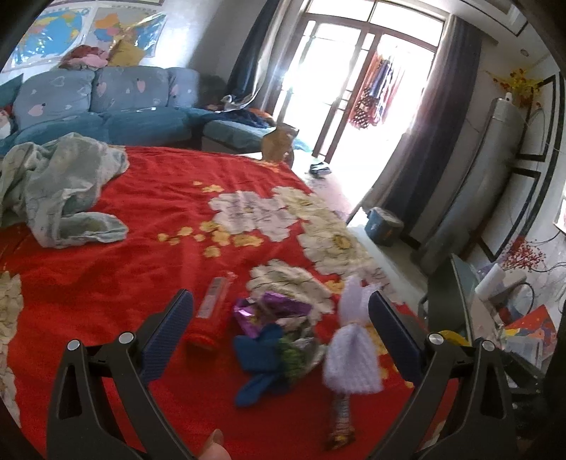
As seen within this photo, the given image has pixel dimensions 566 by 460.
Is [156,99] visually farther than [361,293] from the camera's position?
Yes

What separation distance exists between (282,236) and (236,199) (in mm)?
129

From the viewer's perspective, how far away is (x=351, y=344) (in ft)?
0.602

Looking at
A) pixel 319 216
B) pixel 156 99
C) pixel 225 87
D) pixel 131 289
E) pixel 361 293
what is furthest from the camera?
pixel 225 87

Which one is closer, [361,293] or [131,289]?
[131,289]

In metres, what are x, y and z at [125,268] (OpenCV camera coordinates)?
(-0.179, 0.041, 0.201)

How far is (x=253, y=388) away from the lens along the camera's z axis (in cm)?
14.7

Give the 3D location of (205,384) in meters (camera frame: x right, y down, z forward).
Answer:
(-0.065, 0.129, 0.143)

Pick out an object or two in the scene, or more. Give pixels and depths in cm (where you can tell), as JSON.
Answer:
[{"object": "blue scrap", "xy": [258, 361], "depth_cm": 16.5}, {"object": "red flowered blanket", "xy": [142, 219], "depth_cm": 27.5}, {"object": "red tube wrapper", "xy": [212, 311], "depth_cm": 18.6}, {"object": "white foam net sleeve", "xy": [352, 357]}, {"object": "crumpled pale green cloth", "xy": [53, 188]}, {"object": "purple foil wrapper", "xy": [269, 313], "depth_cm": 20.1}]

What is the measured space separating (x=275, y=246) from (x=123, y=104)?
7.874 feet

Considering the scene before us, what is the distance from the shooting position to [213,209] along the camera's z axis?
1.182 ft

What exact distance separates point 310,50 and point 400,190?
2.028m

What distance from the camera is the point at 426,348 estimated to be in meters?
0.059

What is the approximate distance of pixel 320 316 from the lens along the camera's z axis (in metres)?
0.249

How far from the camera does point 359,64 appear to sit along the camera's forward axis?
1813 millimetres

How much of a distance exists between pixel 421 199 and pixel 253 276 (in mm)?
2043

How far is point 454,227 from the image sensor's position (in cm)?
141.2

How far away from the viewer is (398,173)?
5.785 ft
